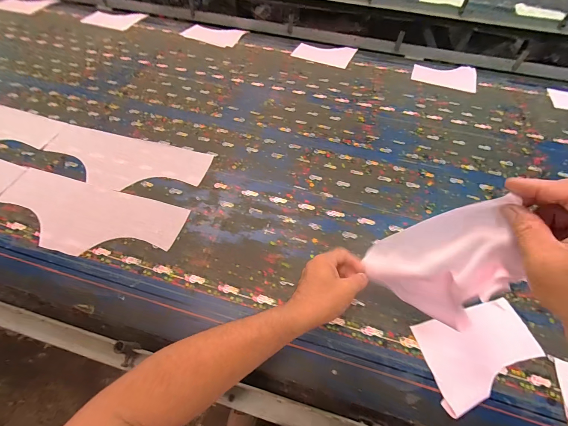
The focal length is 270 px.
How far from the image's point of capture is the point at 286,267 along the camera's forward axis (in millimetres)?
599

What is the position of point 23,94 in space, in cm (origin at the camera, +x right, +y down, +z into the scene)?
(-95.0, -43.1, 96.6)

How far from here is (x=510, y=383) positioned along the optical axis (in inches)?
19.64

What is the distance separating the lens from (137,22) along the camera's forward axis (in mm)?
1288

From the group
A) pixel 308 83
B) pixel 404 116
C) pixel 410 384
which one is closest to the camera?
pixel 410 384

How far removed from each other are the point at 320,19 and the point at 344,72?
34.70 inches

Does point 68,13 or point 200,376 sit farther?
point 68,13

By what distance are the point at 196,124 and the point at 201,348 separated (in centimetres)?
72.4

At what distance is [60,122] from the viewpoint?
0.852 metres

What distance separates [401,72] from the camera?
1.084 meters

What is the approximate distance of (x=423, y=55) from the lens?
1.182 m

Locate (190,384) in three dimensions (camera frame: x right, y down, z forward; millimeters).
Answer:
(-109, 201, 309)

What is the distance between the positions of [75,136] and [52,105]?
0.266m

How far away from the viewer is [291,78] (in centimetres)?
102.3

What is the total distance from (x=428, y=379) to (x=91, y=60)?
5.020 ft

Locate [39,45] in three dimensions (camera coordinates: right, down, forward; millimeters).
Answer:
(-1074, -737, 1167)

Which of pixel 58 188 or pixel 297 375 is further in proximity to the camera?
pixel 58 188

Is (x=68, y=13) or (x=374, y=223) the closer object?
(x=374, y=223)

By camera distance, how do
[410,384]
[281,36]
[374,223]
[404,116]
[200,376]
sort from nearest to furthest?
[200,376] < [410,384] < [374,223] < [404,116] < [281,36]

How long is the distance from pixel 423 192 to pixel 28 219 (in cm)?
103.0

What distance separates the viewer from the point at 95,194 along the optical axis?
2.325ft

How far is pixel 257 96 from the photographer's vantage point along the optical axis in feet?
3.132

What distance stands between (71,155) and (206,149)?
38.6cm
